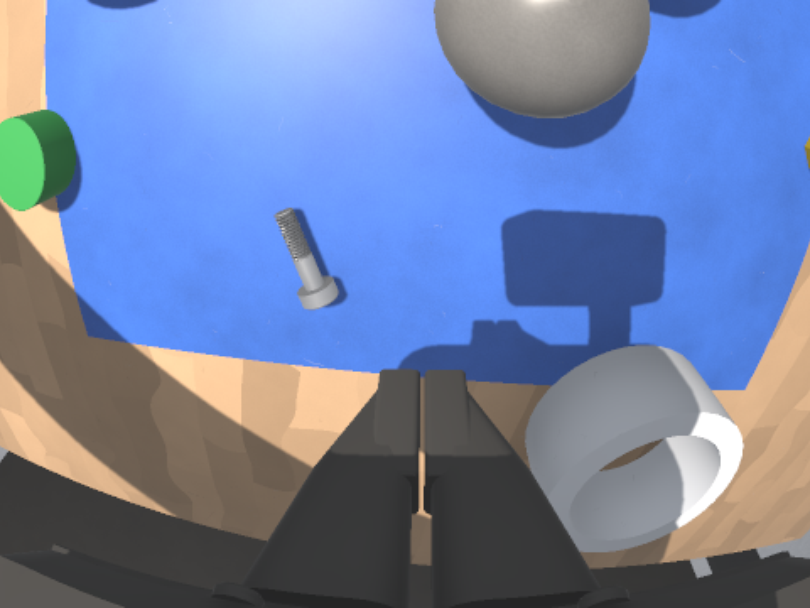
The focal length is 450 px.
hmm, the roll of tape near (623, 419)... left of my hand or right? right
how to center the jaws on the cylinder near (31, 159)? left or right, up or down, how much left by 0.159 meters, then up by 0.049 meters
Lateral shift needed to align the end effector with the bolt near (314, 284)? left by 0.041 meters
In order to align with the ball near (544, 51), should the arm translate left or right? right
